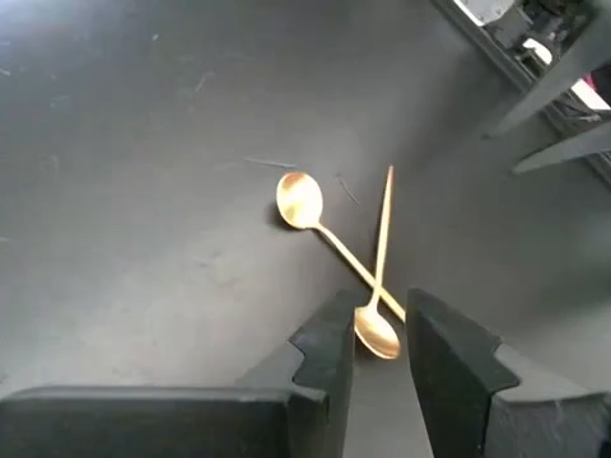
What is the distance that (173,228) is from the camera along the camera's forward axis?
27.1cm

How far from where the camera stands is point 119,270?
249 millimetres

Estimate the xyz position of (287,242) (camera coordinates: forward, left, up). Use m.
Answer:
(0.295, 0.012, -0.010)

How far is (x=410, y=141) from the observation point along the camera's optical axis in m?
0.389

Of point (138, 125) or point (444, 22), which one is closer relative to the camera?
point (138, 125)

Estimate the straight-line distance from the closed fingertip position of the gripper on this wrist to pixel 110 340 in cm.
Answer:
18.0

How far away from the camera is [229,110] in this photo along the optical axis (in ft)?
1.084

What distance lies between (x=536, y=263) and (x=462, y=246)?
8.7 cm

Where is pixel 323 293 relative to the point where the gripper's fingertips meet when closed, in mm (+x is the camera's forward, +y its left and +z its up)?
(179, 6, -24)

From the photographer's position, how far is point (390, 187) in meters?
0.353

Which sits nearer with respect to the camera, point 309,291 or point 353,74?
point 309,291

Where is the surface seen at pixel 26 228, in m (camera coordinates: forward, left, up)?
(0.243, 0.156, 0.000)

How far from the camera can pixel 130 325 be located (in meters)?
0.238

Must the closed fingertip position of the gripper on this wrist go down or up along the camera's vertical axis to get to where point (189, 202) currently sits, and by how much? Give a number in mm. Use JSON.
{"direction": "up", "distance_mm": 38}

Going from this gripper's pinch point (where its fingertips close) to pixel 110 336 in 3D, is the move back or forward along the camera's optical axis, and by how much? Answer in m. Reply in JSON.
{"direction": "forward", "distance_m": 0.124}

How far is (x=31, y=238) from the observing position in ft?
0.791

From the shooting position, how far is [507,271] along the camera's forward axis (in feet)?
1.173

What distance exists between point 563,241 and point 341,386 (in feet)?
1.394

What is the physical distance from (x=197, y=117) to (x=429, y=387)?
28.2 centimetres

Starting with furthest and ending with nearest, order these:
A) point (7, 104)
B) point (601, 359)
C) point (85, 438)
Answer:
1. point (601, 359)
2. point (7, 104)
3. point (85, 438)

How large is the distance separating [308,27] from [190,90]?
15.9 centimetres

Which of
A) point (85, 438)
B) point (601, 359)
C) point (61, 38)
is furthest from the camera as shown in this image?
point (601, 359)

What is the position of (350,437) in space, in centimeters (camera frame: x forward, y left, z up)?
(24.9, -2.8, -12.8)

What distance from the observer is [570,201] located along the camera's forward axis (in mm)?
442

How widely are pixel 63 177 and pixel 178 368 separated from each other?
0.136 meters

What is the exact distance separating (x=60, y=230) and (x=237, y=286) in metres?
0.106
